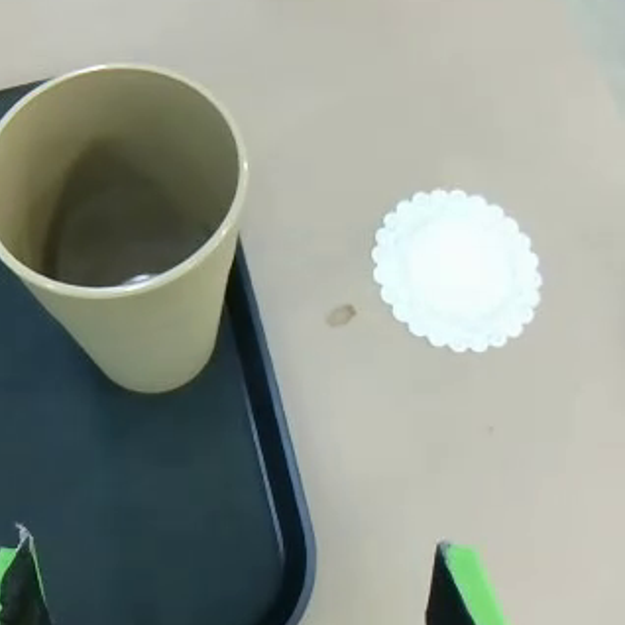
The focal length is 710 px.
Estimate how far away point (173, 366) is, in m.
0.308
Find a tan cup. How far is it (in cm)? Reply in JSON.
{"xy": [113, 171], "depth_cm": 28.3}
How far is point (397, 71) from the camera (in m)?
0.412
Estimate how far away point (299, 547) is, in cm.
32.6
